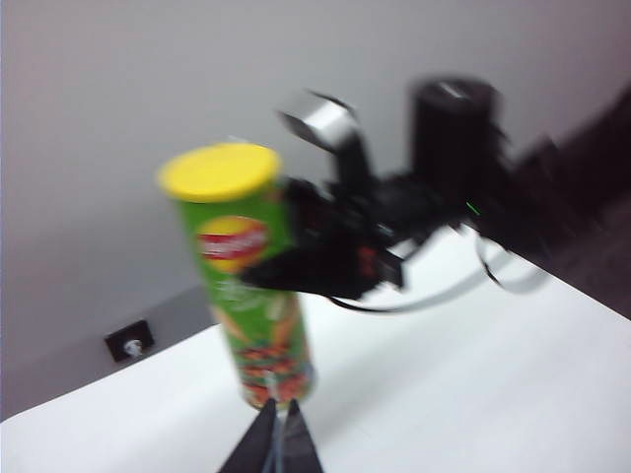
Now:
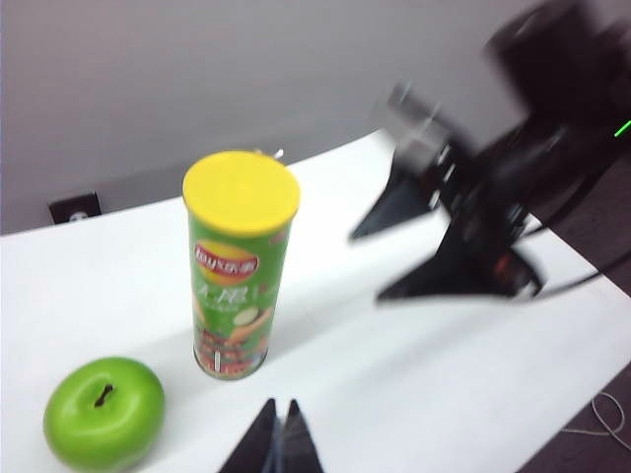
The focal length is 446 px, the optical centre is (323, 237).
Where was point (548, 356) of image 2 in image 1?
[598, 425]
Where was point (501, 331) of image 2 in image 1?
[546, 407]
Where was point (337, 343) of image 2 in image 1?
[385, 448]
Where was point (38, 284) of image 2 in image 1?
[107, 433]
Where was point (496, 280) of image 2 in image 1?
moved
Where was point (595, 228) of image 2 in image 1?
out of view
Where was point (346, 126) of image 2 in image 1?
hidden
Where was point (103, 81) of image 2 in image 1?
[140, 224]
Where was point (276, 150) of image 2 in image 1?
hidden
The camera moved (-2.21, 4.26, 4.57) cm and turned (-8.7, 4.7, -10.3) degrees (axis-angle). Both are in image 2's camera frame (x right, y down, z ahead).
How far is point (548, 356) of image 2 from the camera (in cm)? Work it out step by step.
Same point in image 1: (598, 425)
Lens distortion: small
Corrected for the turn = (598, 425) rotated by (8.7, -4.7, 10.3) degrees = (509, 382)
Shift in x = 509 − 548 = -39 px
Pixels from centre = 509 − 323 = 186 px
Depth = (focal length × move right − pixels from centre × move ahead) ÷ shift = (446 × (-2.21) − 186 × 4.57) ÷ (-39) = (-985.66 − 850.02) ÷ (-39) = -1835.68 ÷ (-39) = 47.1 cm
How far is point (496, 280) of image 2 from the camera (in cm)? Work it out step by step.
Same point in image 1: it moved, so can't triangulate
Depth ≈ 28.1 cm
